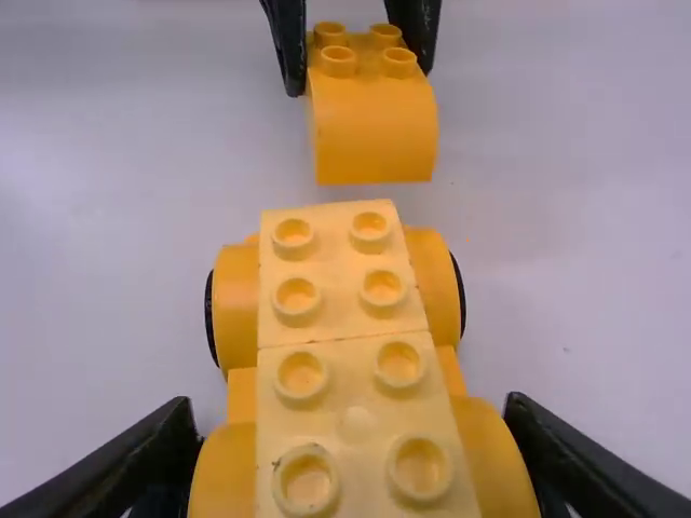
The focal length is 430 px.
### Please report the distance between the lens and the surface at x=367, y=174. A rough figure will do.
113 millimetres

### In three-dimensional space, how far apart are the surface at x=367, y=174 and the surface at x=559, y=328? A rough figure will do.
72 millimetres

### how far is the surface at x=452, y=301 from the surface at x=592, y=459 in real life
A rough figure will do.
41 millimetres

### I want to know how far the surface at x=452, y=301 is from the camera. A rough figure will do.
96 millimetres

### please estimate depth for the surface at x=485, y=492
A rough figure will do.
67 millimetres

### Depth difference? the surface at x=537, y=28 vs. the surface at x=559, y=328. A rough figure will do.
140 millimetres

